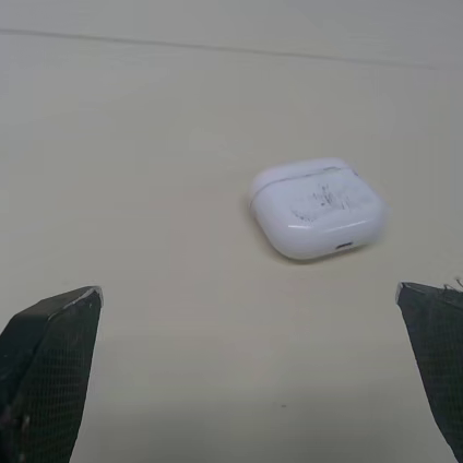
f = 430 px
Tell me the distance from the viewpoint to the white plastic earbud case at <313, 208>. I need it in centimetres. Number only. 16.3
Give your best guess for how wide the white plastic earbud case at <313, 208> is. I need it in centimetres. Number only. 4.7
